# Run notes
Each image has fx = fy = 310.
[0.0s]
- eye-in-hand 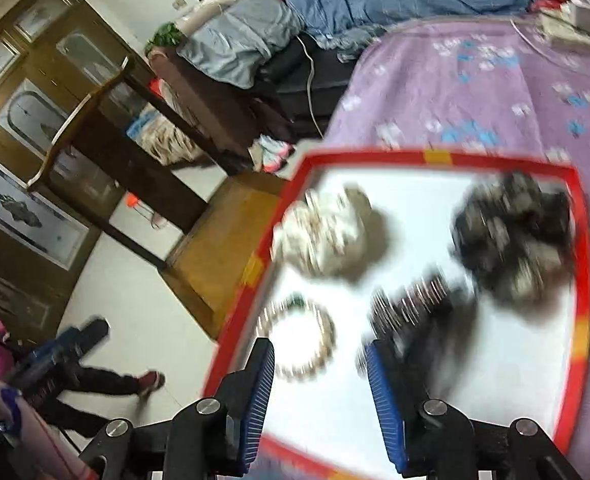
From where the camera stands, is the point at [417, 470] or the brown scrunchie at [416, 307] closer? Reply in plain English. The point at [417, 470], it seems.
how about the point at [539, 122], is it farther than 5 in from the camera yes
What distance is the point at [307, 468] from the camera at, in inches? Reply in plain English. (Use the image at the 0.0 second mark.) It's 6.7 in away.
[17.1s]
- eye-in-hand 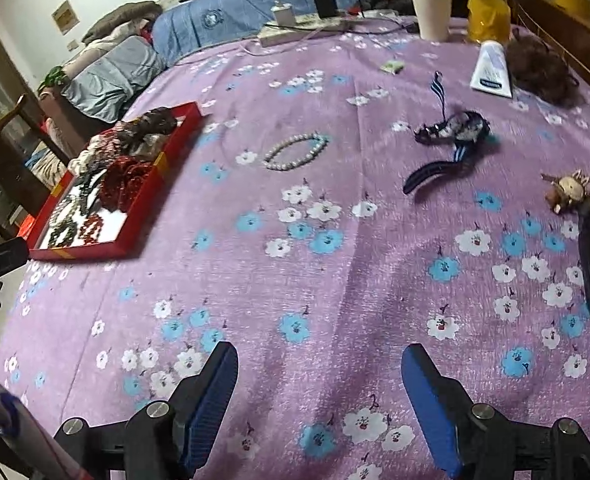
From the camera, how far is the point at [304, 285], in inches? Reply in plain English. Roughly 9.2 in from the viewpoint.
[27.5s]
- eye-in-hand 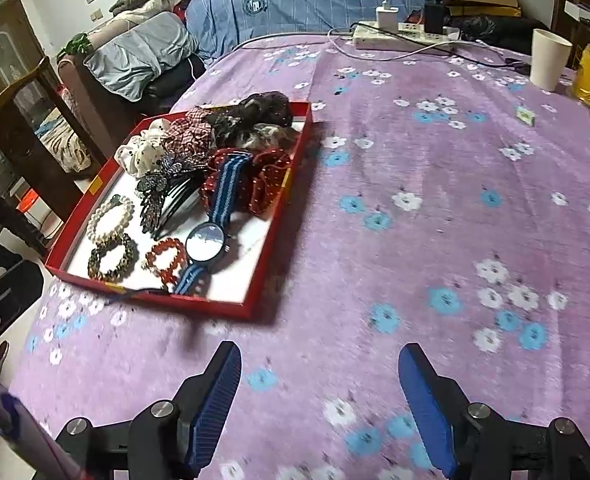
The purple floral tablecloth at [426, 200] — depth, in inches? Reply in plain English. It's roughly 10.6 in from the lens.
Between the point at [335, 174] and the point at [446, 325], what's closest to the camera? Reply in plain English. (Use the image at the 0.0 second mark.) The nearer one is the point at [446, 325].
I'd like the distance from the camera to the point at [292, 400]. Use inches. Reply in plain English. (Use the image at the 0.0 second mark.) I'd estimate 8.6 in.
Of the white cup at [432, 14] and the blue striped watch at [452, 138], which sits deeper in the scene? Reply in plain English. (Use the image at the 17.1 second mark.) The white cup is the more distant one.
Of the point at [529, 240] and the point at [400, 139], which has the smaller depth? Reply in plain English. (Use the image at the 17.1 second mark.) The point at [529, 240], I think.
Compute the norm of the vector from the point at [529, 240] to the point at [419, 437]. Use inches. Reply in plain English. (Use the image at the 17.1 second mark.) approx 6.8 in
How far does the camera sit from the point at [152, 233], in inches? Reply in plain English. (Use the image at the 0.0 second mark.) It's roughly 85.1 in from the lens.
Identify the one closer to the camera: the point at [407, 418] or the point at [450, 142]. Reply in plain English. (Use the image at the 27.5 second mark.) The point at [407, 418].
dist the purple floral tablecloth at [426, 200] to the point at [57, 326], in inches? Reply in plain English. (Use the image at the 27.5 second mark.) It comes to 16.0 in.
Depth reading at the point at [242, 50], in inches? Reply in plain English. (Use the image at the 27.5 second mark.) Depth: 23.7 in.
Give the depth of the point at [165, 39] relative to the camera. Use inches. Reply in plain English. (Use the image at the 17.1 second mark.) 63.5 in or so.
